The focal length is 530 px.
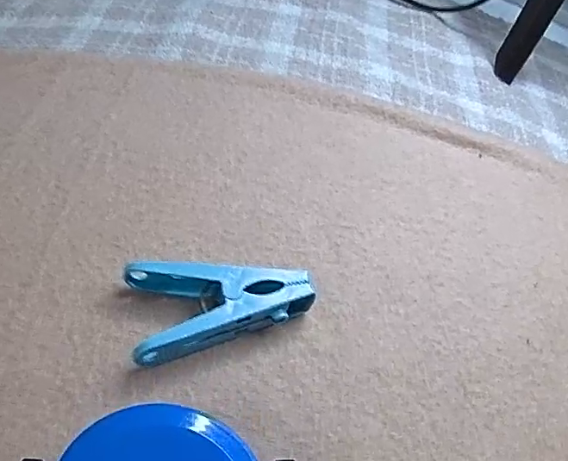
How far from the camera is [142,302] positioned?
0.517 ft

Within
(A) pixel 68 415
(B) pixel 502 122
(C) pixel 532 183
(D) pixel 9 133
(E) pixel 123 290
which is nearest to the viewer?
(A) pixel 68 415

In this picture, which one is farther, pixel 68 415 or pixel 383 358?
pixel 383 358

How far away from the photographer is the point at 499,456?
14.7 cm

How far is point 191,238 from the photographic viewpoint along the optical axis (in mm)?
174

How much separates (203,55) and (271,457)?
0.181 metres

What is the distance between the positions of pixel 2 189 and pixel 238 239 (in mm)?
89

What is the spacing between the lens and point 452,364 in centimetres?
16.3

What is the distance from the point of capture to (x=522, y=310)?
0.180 meters

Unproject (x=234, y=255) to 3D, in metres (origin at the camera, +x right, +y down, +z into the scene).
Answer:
(-0.016, 0.008, 0.173)

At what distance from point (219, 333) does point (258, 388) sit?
0.019m

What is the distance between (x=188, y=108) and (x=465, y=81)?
146 mm

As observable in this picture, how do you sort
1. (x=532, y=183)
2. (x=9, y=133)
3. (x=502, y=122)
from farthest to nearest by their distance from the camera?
(x=502, y=122), (x=532, y=183), (x=9, y=133)

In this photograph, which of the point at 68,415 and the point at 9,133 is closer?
the point at 68,415

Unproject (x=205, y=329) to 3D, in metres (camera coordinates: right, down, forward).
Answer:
(-0.021, 0.027, 0.142)

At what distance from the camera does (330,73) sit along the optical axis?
244 mm

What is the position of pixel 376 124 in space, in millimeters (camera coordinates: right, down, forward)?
(40, -46, 224)

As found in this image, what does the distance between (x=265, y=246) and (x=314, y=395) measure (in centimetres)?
5.3

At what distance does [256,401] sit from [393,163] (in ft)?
0.371

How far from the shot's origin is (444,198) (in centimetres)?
20.5

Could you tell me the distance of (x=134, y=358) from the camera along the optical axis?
0.452ft

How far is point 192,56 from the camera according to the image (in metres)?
0.239

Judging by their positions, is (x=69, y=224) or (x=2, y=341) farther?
(x=69, y=224)
